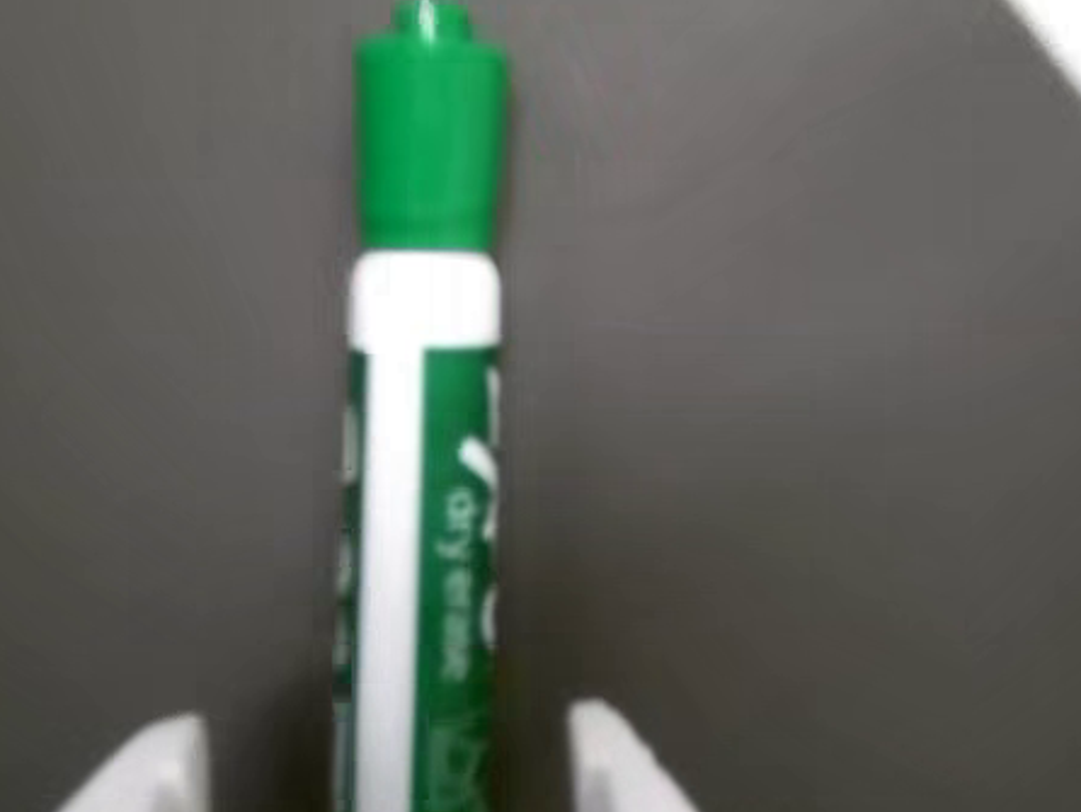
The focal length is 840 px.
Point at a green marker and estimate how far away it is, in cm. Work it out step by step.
Position in the image: (427, 444)
Endpoints: (344, 435), (497, 439)
Size in the image = sqrt((497 - 344)**2 + (439 - 435)**2) = 153 px
True size ~ 1.9 cm
Depth = focal length * true size / size in the image = 840 * 1.9 / 153 = 10.4 cm
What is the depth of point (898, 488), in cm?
11.6
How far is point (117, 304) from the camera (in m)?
0.13
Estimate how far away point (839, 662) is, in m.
0.12
